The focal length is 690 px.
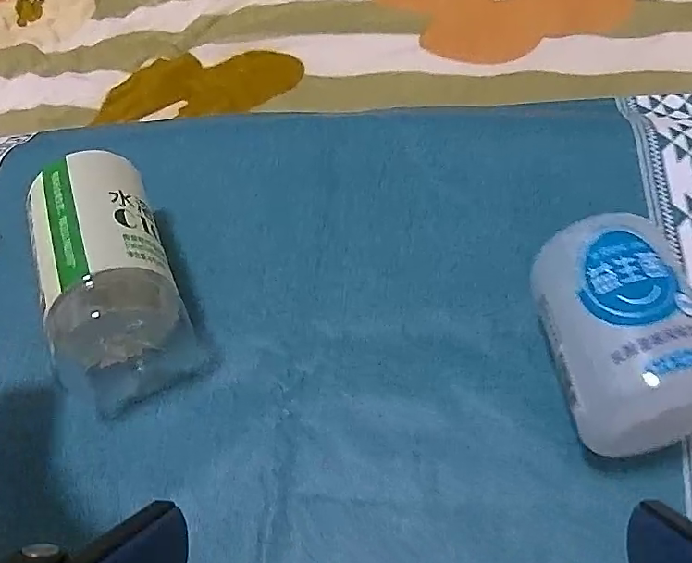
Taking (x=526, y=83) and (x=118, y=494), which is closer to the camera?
(x=118, y=494)

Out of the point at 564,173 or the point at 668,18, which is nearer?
the point at 564,173

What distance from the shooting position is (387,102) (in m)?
0.654

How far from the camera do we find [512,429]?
0.263 m

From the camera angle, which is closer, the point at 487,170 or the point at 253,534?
the point at 253,534

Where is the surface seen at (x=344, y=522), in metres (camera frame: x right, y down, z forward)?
(-0.001, 0.092, 0.255)

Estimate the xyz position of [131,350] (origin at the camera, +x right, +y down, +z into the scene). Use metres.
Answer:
(-0.094, 0.029, 0.292)

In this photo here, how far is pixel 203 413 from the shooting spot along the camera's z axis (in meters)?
0.291

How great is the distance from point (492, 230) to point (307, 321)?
9.6 cm

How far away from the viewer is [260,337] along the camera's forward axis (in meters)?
0.308

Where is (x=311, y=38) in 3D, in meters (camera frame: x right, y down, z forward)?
(-0.041, -0.268, 0.730)

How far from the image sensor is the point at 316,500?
0.857 feet

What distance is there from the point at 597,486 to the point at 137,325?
0.653ft

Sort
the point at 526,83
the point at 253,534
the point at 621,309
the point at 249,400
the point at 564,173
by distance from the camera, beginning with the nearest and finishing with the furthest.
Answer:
the point at 621,309 → the point at 253,534 → the point at 249,400 → the point at 564,173 → the point at 526,83

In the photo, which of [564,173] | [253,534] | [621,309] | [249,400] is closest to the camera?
[621,309]

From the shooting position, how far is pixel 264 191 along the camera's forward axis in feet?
1.173

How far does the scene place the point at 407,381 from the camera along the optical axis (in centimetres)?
28.4

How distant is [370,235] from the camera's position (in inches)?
12.98

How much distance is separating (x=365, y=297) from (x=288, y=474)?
3.44 inches

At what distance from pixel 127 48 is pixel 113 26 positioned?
2.98 inches

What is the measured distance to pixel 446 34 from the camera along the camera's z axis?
69.8 cm

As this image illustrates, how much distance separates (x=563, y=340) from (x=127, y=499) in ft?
0.624

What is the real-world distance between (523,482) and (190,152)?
257 mm
